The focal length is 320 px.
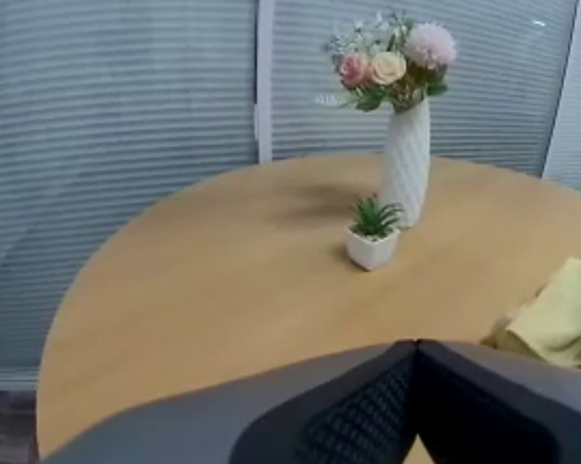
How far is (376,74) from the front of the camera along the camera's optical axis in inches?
12.71

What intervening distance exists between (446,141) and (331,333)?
2.667 feet

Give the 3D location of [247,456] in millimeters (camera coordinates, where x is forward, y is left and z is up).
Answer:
(61, 11, -43)

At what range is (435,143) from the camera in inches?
35.14

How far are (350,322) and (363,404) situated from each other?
25.2cm

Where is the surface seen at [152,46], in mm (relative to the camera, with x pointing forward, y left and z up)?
(677, 327, 385)

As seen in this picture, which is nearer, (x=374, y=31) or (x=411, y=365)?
(x=411, y=365)

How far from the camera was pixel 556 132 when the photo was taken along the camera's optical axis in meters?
0.942

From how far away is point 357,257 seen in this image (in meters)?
0.398

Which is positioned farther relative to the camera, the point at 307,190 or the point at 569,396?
the point at 307,190

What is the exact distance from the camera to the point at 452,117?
0.860 meters

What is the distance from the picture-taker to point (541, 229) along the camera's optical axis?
437 mm

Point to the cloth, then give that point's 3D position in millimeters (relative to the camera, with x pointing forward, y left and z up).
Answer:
(577, 314), at (190, -218, -76)

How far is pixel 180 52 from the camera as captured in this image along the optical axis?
0.693 metres

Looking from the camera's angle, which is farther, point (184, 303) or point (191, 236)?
point (191, 236)

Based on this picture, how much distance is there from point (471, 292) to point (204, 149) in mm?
683

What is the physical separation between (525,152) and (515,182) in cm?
50.5

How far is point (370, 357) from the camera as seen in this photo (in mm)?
100
